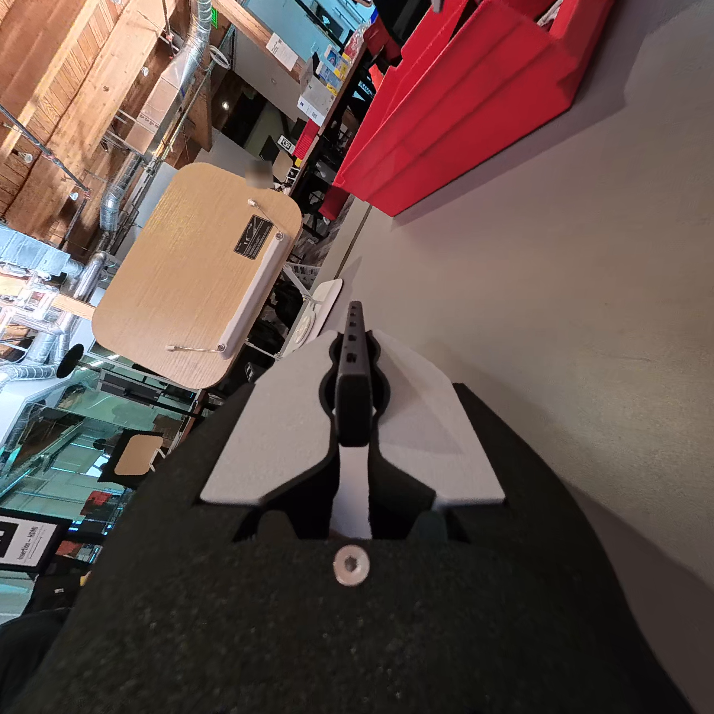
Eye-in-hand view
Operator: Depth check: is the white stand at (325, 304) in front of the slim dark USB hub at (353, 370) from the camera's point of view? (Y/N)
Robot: N.
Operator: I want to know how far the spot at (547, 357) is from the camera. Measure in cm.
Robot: 16.7 cm.
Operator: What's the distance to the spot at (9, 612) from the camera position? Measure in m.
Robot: 4.041 m.
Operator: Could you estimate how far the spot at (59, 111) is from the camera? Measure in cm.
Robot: 372.9 cm.
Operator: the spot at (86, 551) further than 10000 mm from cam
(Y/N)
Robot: N.
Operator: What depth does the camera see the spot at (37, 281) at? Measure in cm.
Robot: 356.8 cm.
